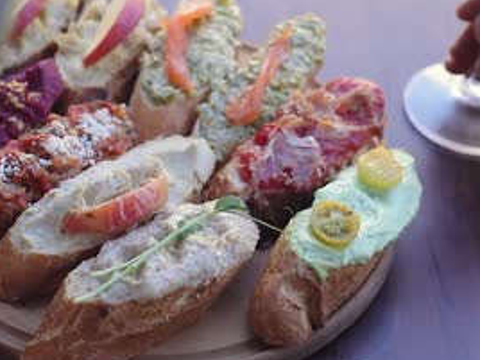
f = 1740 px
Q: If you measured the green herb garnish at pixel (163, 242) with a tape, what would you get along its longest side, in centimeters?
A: 9.6 centimeters
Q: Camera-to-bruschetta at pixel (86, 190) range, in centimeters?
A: 87.4 centimeters
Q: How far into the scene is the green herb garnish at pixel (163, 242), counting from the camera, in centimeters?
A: 84.4 centimeters
